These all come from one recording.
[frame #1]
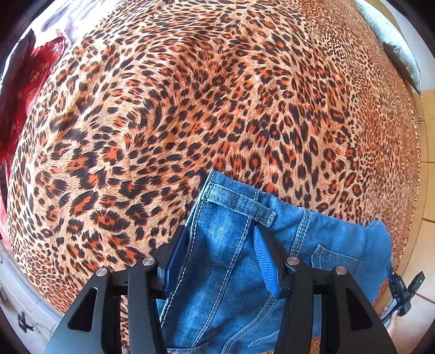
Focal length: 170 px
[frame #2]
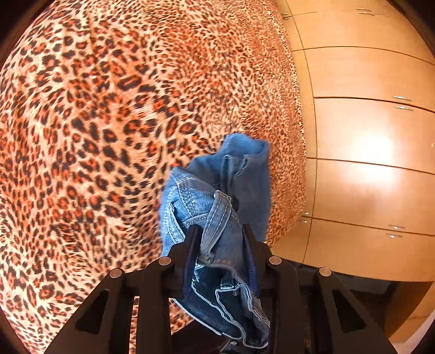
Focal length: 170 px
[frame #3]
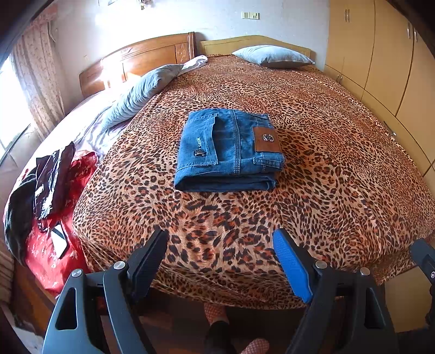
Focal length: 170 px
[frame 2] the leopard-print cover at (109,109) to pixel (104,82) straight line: 0.036 metres.
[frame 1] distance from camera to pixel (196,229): 0.113 metres.
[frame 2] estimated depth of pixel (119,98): 0.149 metres.
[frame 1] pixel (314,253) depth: 0.123 metres.
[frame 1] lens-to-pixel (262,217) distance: 0.118 metres.
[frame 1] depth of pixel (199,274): 0.114 metres.
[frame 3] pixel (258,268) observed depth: 0.251 metres.
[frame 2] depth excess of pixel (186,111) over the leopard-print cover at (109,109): 0.079 metres.
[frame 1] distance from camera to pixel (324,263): 0.125 metres.
